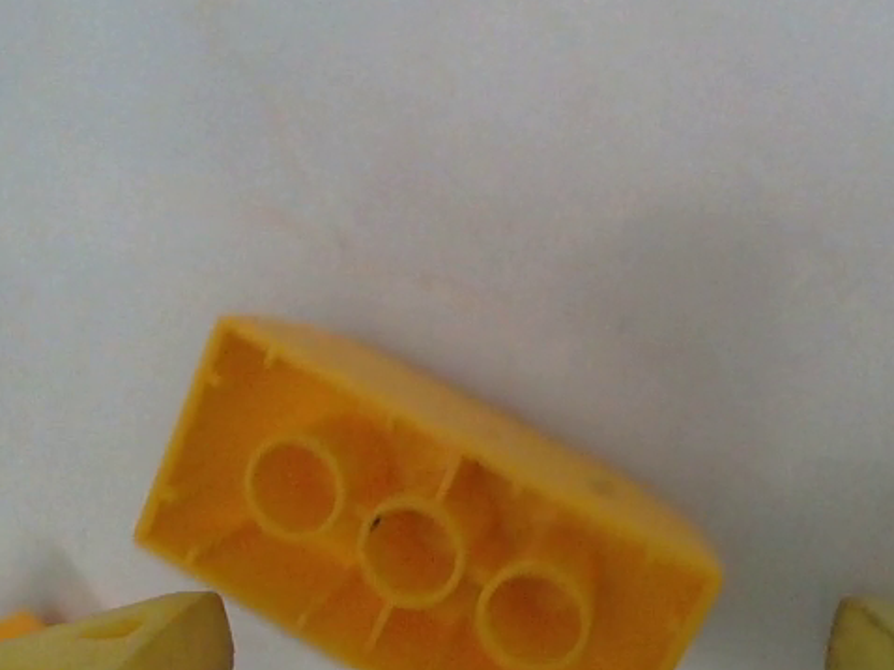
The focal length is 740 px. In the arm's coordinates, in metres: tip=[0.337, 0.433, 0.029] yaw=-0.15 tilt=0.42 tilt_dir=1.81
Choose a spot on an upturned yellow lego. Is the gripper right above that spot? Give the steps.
Upturned yellow lego: at (421, 547)
Where the gripper would land: (530, 631)
Offset right in the picture ~ -0.012 m
Offset up in the picture ~ 0.012 m
Picture right, in the arm's axes = (cos(yaw), sin(yaw)) = (cos(-0.15), sin(-0.15)) = (0.989, -0.149)
Picture up, in the arm's axes = (-sin(yaw), cos(yaw)) = (0.149, 0.989)
Move = offset right * picture right + offset up * picture up = -0.012 * (0.989, -0.149) + 0.012 * (0.149, 0.989) = (-0.010, 0.014) m
Target = tip + move = (0.337, 0.433) + (-0.010, 0.014) = (0.327, 0.447) m
Distance to move = sqrt((-0.010)**2 + 0.014**2) = 0.017 m
Lined up (within 0.02 m)? 0.017 < 0.02, so yes
